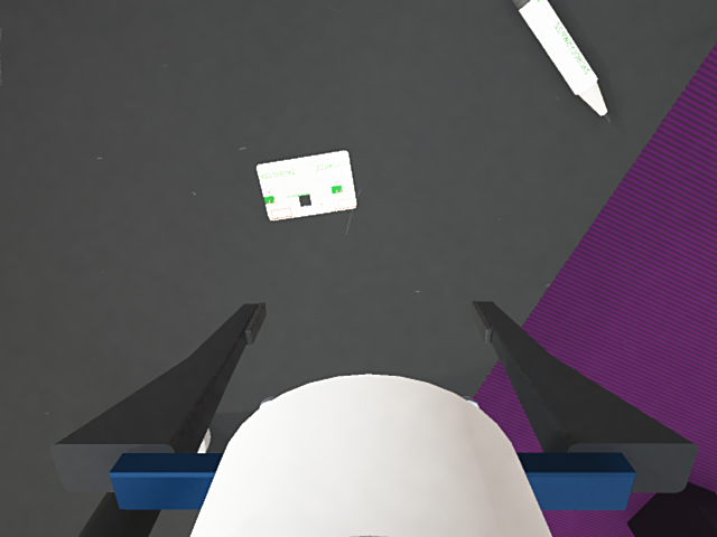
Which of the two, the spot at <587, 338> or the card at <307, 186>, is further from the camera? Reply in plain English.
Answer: Of the spot at <587, 338> and the card at <307, 186>, the one farther from the camera is the spot at <587, 338>.
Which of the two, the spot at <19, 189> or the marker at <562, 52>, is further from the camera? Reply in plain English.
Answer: Of the spot at <19, 189> and the marker at <562, 52>, the one farther from the camera is the spot at <19, 189>.
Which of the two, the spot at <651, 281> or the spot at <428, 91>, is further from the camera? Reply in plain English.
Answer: Of the spot at <651, 281> and the spot at <428, 91>, the one farther from the camera is the spot at <651, 281>.
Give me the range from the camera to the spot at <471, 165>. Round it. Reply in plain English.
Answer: The depth at the spot at <471, 165> is 0.39 m.
